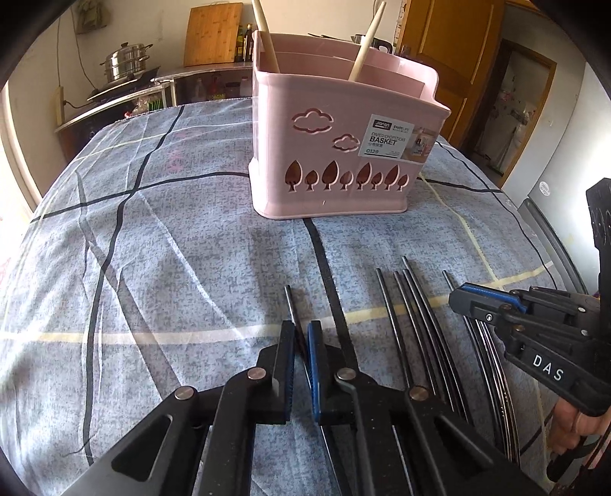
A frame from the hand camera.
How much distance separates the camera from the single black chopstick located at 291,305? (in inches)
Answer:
about 5.3 inches
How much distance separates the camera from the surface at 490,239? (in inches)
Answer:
about 8.0 inches
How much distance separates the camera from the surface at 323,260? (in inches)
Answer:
about 6.2 inches
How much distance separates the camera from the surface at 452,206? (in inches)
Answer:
about 8.9 inches
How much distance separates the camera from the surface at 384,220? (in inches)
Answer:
about 7.5 inches
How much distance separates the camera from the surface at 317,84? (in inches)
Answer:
about 4.0 inches
